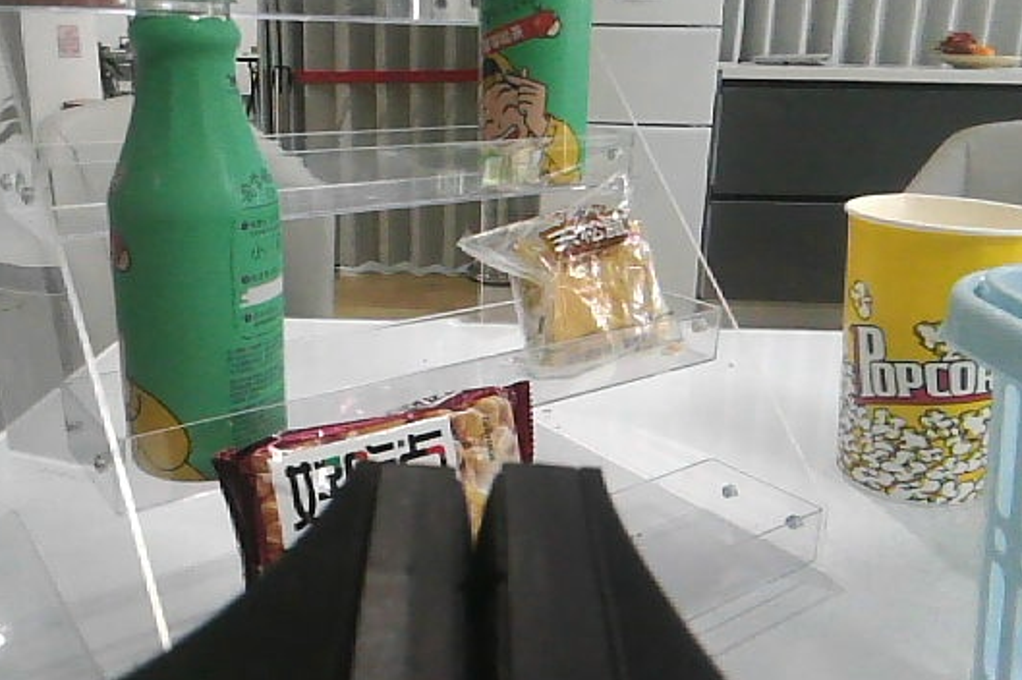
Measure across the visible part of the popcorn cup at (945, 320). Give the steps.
Physical size ≈ 19.6 cm
Edge pixels: (929, 503), (957, 197)
Size in pixels = √((957 − 929)² + (503 − 197)²) = 307 px
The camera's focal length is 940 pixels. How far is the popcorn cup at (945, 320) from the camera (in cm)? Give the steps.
Distance from the camera = focal length × physical size / size in pixels = 940 × 19.6 / 307 = 60.0 cm
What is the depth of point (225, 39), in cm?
35.6
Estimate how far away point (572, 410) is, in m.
0.740
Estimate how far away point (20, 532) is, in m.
0.547
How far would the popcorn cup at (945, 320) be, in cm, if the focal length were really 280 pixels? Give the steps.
Distance from the camera = focal length × physical size / size in pixels = 280 × 19.6 / 307 = 17.9 cm
